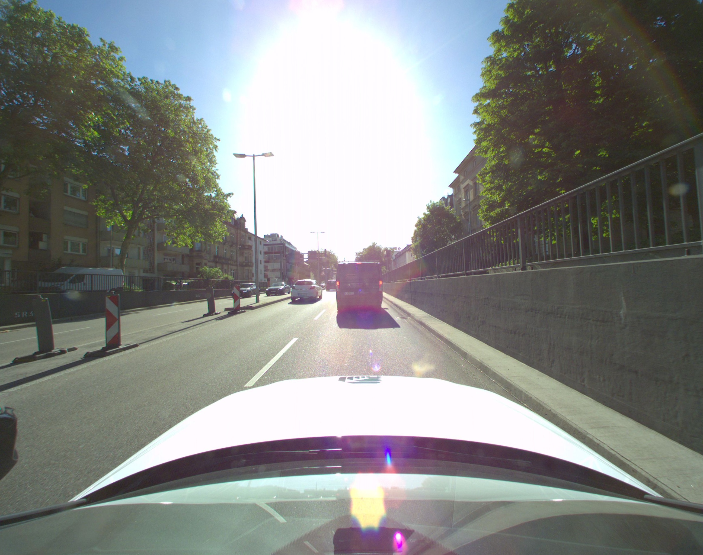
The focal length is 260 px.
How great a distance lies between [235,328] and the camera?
7970mm

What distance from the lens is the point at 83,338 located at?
24.8 feet

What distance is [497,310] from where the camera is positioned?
15.7ft

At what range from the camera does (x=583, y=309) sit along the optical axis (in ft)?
9.67

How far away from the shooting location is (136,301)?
54.8 ft

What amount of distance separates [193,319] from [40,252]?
2495cm

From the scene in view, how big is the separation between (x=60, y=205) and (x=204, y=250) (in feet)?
65.2

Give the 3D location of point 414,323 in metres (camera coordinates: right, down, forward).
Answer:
(1.86, 1.52, 8.44)

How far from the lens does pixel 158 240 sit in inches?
1436

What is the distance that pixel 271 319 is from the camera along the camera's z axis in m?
9.84

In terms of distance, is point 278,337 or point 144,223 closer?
point 278,337

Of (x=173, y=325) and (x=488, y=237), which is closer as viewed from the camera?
(x=488, y=237)

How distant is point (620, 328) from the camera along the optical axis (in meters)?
2.54

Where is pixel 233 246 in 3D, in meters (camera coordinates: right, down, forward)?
(-27.25, -6.48, 58.25)

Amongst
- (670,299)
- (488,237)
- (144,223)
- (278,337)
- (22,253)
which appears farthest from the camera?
(144,223)

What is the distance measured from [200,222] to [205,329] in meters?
23.1

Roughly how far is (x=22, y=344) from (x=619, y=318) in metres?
12.5

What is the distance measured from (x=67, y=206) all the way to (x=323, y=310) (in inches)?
1192

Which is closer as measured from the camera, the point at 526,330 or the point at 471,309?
the point at 526,330

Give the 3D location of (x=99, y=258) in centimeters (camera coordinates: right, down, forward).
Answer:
(-2728, -187, 2791)

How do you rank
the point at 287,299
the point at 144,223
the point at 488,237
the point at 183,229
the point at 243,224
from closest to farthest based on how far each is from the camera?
1. the point at 488,237
2. the point at 287,299
3. the point at 183,229
4. the point at 144,223
5. the point at 243,224

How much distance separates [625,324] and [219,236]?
35977 millimetres

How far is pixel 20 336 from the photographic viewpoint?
8806 mm
